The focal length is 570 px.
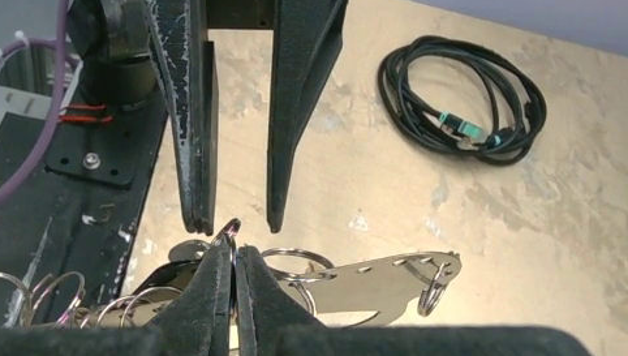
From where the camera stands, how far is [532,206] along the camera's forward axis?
570 mm

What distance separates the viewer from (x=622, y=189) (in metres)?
0.623

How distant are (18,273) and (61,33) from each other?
6.86 inches

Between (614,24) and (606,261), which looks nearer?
(606,261)

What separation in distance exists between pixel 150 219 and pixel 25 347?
16.63 inches

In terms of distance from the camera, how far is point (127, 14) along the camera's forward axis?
373 millimetres

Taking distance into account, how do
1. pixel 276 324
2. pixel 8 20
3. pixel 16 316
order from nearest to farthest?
pixel 276 324 < pixel 16 316 < pixel 8 20

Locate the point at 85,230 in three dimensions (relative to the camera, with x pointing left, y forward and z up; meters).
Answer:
(0.174, 0.414, -0.040)

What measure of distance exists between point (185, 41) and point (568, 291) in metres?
0.477

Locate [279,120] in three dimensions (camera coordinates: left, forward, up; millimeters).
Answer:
(10, 149, 15)

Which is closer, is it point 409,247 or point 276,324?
point 276,324

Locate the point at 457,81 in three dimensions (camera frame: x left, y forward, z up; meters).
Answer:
(-0.156, 0.643, 0.107)

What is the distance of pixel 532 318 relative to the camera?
498mm

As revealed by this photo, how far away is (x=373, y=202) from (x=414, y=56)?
0.655 feet

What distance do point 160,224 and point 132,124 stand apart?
0.311 feet

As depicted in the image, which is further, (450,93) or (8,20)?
(450,93)

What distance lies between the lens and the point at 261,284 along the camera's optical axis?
10.6cm

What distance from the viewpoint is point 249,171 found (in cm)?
49.4

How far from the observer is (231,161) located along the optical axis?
0.494 m

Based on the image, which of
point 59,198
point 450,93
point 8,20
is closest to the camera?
point 59,198

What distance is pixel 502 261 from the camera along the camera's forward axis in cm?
52.2

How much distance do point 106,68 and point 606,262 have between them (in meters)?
0.478

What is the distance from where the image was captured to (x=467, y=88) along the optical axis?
641mm
